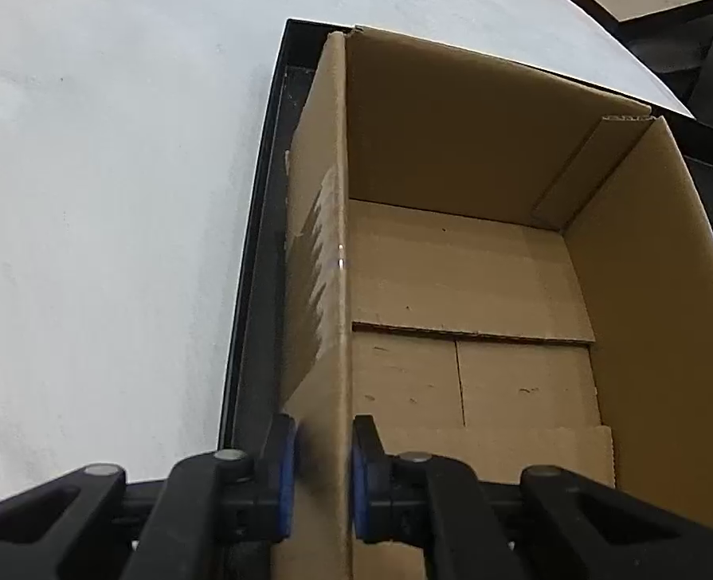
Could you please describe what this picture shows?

A black gripper with blue pads on its fingertips is at the wall of an open, empty cardboard box, which sits in a black tray-like frame beside a white surface.

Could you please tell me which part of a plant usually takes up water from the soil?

The roots usually take up water from the soil.

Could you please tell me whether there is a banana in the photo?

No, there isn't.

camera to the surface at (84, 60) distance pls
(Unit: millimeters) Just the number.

323

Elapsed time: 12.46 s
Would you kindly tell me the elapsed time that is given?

12.46 s

